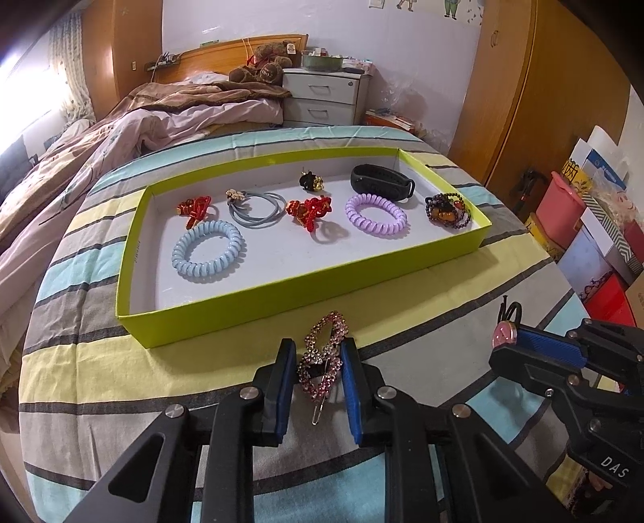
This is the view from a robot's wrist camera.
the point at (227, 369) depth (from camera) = 121 millimeters
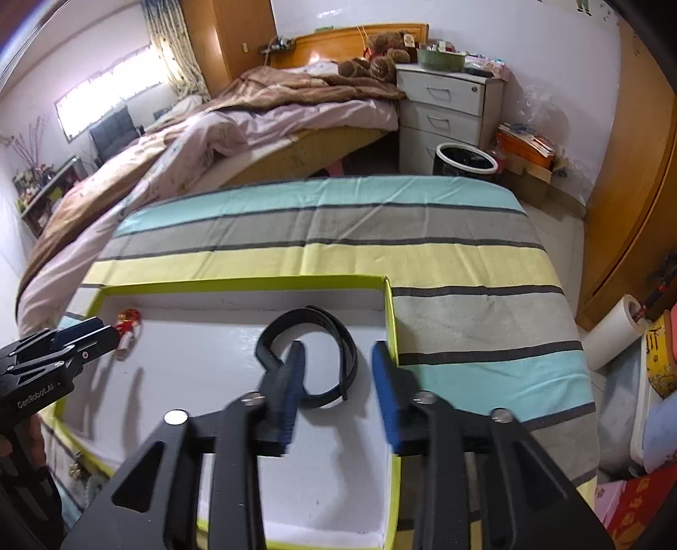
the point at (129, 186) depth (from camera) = 597 millimeters
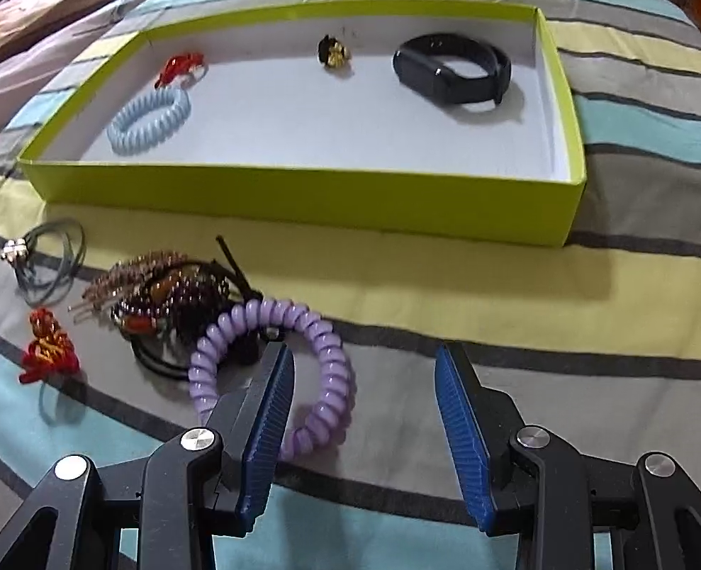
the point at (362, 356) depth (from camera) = 141 millimeters
